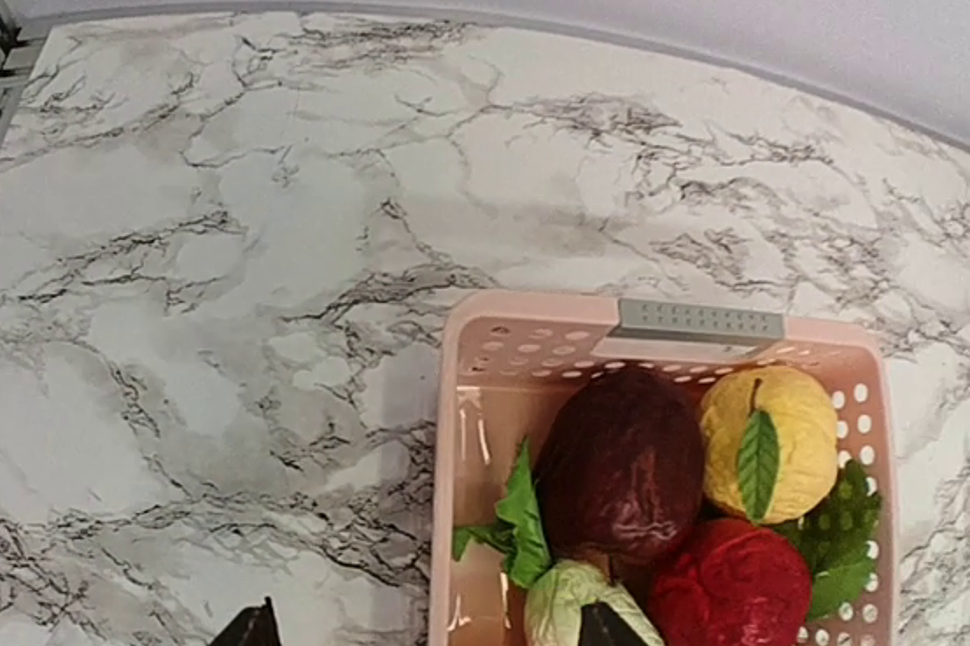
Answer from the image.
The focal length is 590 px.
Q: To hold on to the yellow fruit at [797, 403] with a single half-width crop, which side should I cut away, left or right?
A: left
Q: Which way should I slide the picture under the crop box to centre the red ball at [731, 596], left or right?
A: left
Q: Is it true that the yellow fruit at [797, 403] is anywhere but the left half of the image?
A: yes
